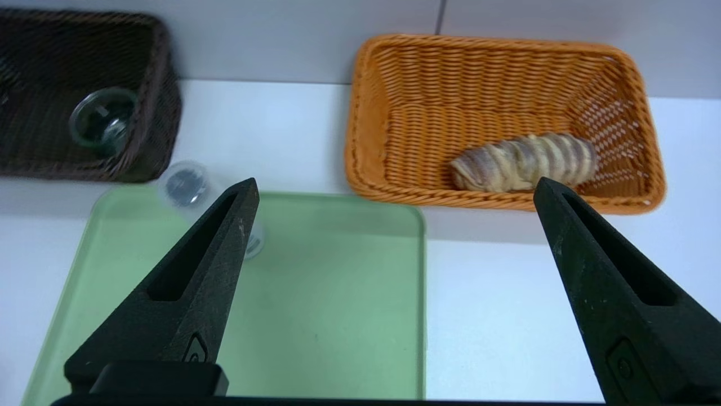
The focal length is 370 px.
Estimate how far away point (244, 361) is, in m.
0.363
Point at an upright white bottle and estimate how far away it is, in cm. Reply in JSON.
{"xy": [185, 186], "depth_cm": 27.1}
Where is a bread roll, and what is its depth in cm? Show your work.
Pixel: (524, 160)
Edge pixels: (451, 167), (597, 158)
Size in pixels = sqrt((597 - 451)**2 + (167 - 158)**2) = 146 px
True size ~ 15.2 cm
Distance = focal length * true size / size in pixels = 370 * 15.2 / 146 = 38.5 cm
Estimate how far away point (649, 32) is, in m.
0.380
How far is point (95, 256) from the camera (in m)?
0.409
